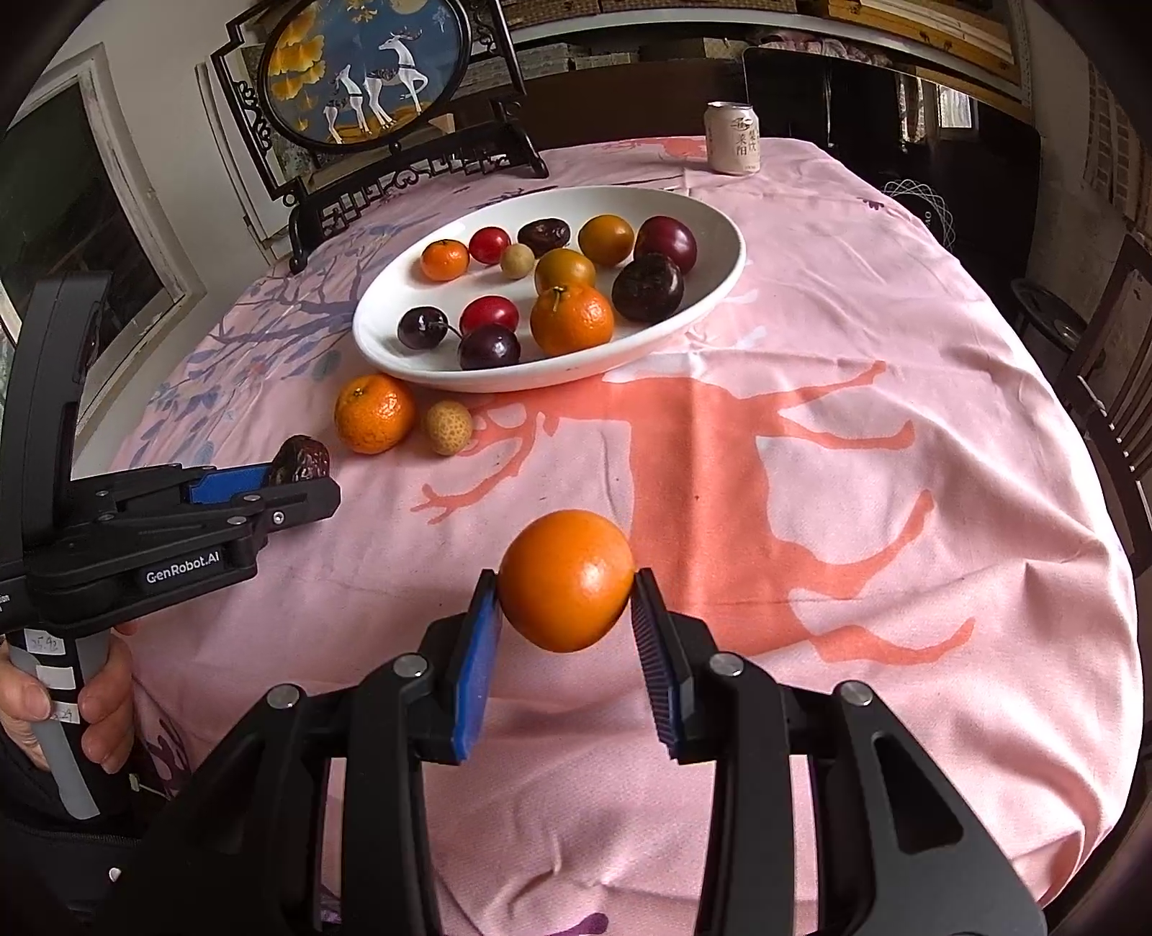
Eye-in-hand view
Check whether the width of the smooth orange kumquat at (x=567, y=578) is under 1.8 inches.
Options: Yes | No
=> Yes
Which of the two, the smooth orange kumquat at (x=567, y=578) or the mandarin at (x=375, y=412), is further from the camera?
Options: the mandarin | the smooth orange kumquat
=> the mandarin
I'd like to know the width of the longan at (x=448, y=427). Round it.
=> 1 inch
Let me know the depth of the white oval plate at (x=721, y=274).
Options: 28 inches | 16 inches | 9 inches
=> 9 inches
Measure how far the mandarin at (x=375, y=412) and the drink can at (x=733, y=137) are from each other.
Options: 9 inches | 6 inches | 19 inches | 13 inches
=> 19 inches
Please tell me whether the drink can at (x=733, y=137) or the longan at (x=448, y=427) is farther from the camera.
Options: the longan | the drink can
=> the drink can
